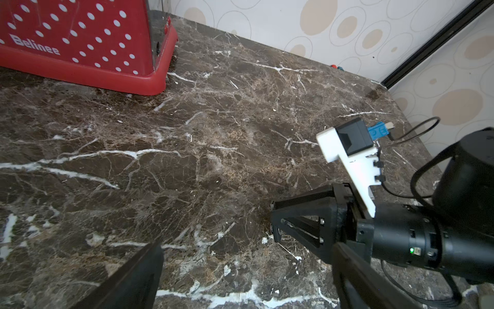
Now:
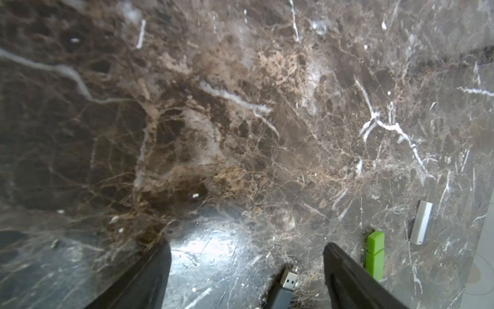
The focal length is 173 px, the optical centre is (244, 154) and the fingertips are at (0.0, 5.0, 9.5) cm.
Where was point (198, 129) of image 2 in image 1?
[212, 159]
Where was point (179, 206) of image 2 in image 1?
[212, 185]
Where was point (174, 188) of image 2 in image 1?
[209, 179]
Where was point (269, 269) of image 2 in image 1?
[262, 214]
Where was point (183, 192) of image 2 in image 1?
[212, 180]
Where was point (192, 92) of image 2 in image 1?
[208, 149]
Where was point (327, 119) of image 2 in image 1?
[264, 145]
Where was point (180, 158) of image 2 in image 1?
[208, 169]
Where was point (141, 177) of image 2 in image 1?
[197, 176]
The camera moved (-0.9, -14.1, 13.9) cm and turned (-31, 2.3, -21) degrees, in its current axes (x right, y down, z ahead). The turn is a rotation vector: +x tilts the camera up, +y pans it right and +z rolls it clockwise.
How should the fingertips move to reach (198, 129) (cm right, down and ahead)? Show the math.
In image 1: (212, 159)
Lens distortion: small
With the camera's turn undone = (212, 159) rotated by (31, -2.3, 21) degrees = (219, 42)
Shift in y = 42 - 129 = -87 px
Pixels from centre = 42 - 154 = -112 px
Depth = (focal length * move down - pixels from centre * move ahead) / shift = (173 * (-14.1) - (-112) * 13.9) / (-87) = (-2439.3 - (-1556.8)) / (-87) = -882.5 / (-87) = 10.1 cm
Right of the camera = (x - centre x) * depth / focal length = (198 - 244) * 10.1 / 173 = -2.7 cm
Down from the camera = (y - centre y) * depth / focal length = (129 - 154) * 10.1 / 173 = -1.5 cm
From the fingertips = (right, down, depth) - fingertips = (-2.7, -1.5, 10.1) - (0.0, 5.0, 9.5) = (-2.7, -6.5, 0.6) cm
Would the fingertips close on that exact spot? no
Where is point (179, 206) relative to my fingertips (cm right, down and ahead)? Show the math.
In image 1: (212, 185)
Lens distortion: small
With the camera's turn undone = (212, 185) rotated by (31, -2.3, 21) degrees = (211, 74)
Shift in y = 74 - 206 = -132 px
Pixels from centre = 74 - 154 = -80 px
Depth = (focal length * move down - pixels from centre * move ahead) / shift = (173 * (-14.1) - (-80) * 13.9) / (-132) = (-2439.3 - (-1112)) / (-132) = -1327.3 / (-132) = 10.1 cm
Right of the camera ~ -3.8 cm
Down from the camera ~ 2.8 cm
From the fingertips = (right, down, depth) - fingertips = (-3.8, 2.8, 10.1) - (0.0, 5.0, 9.5) = (-3.8, -2.2, 0.6) cm
Would the fingertips close on that exact spot? no
